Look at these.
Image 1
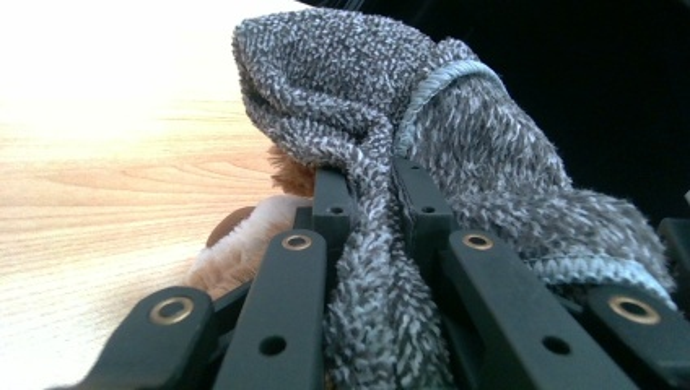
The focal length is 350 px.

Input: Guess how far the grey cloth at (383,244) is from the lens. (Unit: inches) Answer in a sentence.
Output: From the viewpoint of this photo, the grey cloth at (383,244) is 3.3 inches away.
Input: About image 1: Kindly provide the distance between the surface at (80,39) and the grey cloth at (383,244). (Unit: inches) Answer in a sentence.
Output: From the surface at (80,39) to the grey cloth at (383,244) it is 10.0 inches.
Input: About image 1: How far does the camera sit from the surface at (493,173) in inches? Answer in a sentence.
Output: The surface at (493,173) sits 4.4 inches from the camera.
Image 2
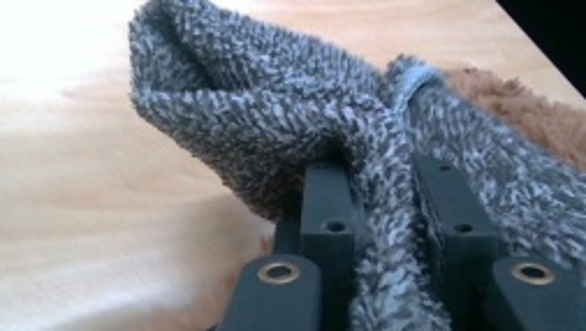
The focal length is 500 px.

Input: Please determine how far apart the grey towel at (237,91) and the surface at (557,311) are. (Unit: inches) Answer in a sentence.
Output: The actual distance between the grey towel at (237,91) and the surface at (557,311) is close to 3.7 inches.
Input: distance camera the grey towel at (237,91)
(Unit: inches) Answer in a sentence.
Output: Relative to the camera, the grey towel at (237,91) sits at a depth of 5.2 inches.
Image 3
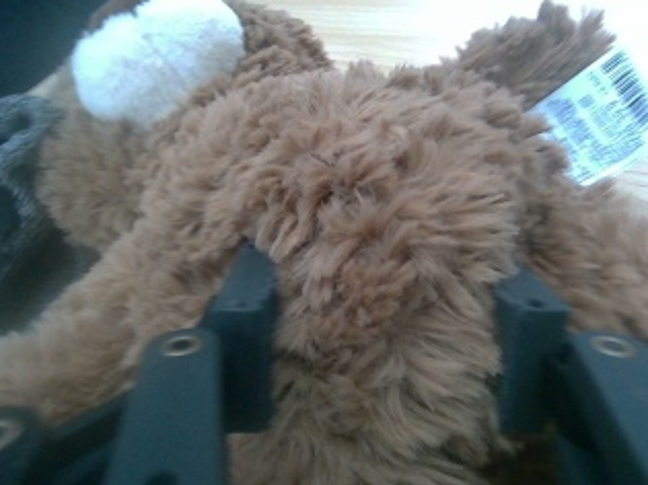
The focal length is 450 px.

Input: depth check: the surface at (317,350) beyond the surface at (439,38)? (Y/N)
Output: N
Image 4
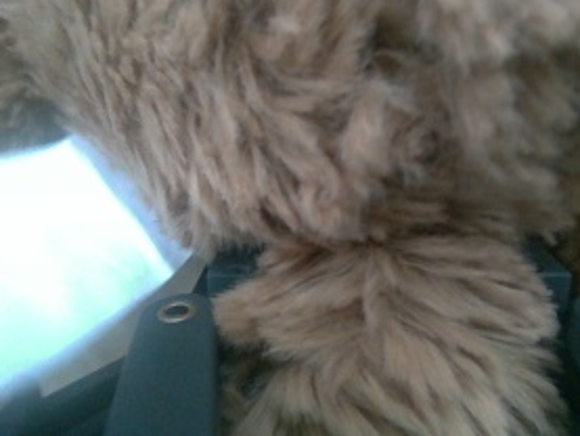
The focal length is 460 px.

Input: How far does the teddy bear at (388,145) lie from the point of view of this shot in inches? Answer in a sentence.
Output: From the viewpoint of this photo, the teddy bear at (388,145) is 2.8 inches away.
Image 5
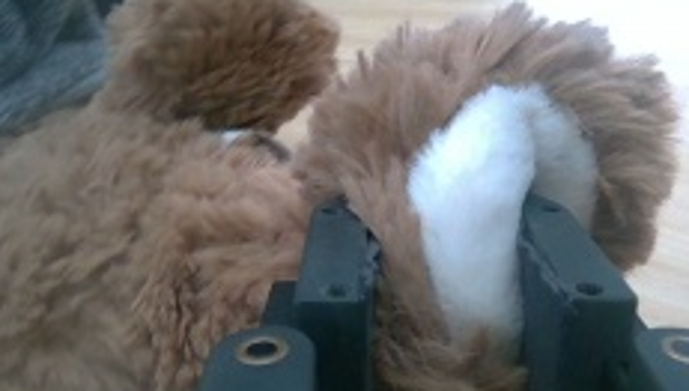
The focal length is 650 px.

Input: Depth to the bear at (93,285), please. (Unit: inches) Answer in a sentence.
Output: The scene depth at the bear at (93,285) is 4.9 inches.
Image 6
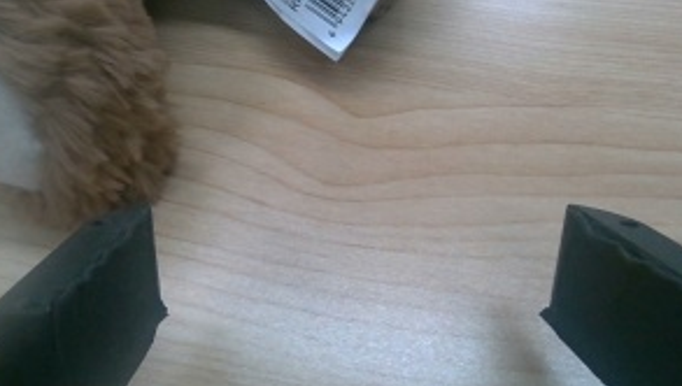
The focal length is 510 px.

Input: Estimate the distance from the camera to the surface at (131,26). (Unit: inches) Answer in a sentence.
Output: The distance from the camera to the surface at (131,26) is 4.7 inches.
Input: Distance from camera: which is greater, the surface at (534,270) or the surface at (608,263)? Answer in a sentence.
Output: Out of the surface at (534,270) and the surface at (608,263), the one further from the camera is the surface at (534,270).
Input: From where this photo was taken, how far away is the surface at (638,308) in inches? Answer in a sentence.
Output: Along the camera's viewing axis, the surface at (638,308) is 3.0 inches out.
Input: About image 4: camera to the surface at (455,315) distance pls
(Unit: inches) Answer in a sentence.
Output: The surface at (455,315) lies at roughly 2.7 inches from the camera.
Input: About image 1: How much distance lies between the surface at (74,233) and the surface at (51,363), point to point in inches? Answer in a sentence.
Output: The 3D distance between the surface at (74,233) and the surface at (51,363) comes to 2.2 inches.
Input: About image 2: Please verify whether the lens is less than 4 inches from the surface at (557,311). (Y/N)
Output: Y
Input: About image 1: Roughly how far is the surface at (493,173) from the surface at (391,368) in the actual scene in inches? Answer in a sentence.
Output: A string stretched from the surface at (493,173) to the surface at (391,368) would measure 2.9 inches.
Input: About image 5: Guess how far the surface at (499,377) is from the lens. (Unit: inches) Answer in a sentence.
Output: The depth of the surface at (499,377) is 3.5 inches.
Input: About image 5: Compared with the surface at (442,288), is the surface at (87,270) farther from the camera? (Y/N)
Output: Y
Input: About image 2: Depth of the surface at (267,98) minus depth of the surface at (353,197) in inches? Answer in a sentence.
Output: The depth of the surface at (267,98) exceeds that of the surface at (353,197) by 0.8 inches.
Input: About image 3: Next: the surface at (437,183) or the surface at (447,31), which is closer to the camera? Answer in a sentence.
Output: Between the surface at (437,183) and the surface at (447,31), the one more in the foreground is the surface at (437,183).
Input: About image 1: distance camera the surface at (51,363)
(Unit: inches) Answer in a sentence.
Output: The surface at (51,363) sits 5.0 inches from the camera.
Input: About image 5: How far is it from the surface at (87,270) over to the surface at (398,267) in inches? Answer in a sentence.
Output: Between the surface at (87,270) and the surface at (398,267), the distance is 2.6 inches.
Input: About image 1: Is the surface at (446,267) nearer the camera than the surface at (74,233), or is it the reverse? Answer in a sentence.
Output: Depth-wise, of the surface at (446,267) and the surface at (74,233), the nearer is the surface at (446,267).
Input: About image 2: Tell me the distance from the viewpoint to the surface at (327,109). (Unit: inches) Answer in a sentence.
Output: In camera coordinates, the surface at (327,109) has a depth of 4.5 inches.
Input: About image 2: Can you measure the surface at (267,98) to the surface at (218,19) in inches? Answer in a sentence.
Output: The distance from the surface at (267,98) to the surface at (218,19) is 1.3 inches.
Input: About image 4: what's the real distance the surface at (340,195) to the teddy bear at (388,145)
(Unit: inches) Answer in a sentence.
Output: Measured in 3D, the distance from the surface at (340,195) to the teddy bear at (388,145) is 0.4 inches.
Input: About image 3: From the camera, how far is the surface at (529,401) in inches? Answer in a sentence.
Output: The range from the camera to the surface at (529,401) is 2.9 inches.
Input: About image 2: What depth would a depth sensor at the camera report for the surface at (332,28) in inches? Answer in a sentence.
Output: The surface at (332,28) sits 14.7 inches from the camera.
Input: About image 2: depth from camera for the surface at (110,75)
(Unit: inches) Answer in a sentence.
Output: The camera is separated from the surface at (110,75) by 10.1 inches.
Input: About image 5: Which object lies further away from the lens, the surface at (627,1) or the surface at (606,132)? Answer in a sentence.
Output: Between the surface at (627,1) and the surface at (606,132), the more distant from the lens is the surface at (627,1).
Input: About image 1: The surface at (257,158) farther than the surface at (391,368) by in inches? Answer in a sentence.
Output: The distance from the camera to the surface at (257,158) minus the distance to the surface at (391,368) comes out to 7.3 inches.
